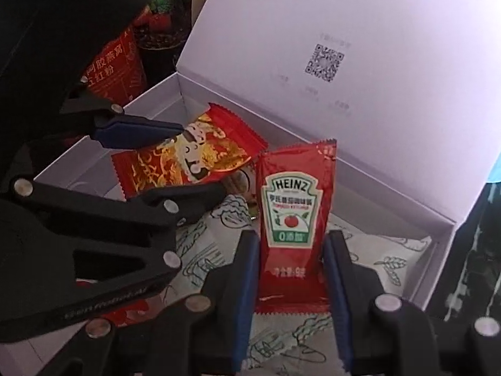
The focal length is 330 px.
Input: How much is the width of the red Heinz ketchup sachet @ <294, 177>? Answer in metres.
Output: The red Heinz ketchup sachet @ <294, 177>: about 0.025 m.
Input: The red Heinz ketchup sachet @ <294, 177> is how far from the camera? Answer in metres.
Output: It's roughly 0.137 m from the lens.
